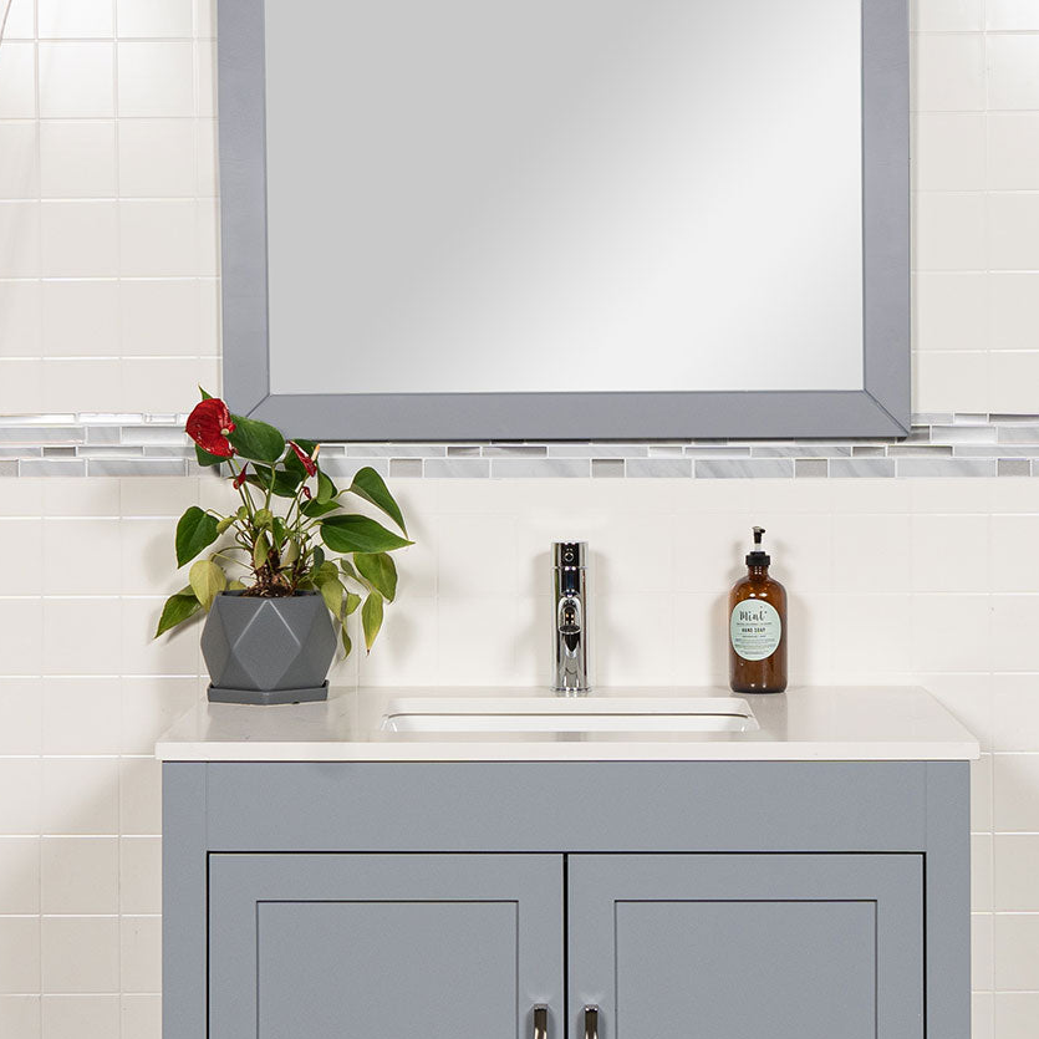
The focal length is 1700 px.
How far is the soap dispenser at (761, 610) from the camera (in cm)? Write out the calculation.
Edge pixels: (758, 527), (757, 693)
Physical size ≈ 22.3 cm
Apparent size = sqrt((758 - 757)^2 + (693 - 527)^2) = 166 px
Depth = focal length * physical size / apparent size = 1700 * 22.3 / 166 = 228.4 cm
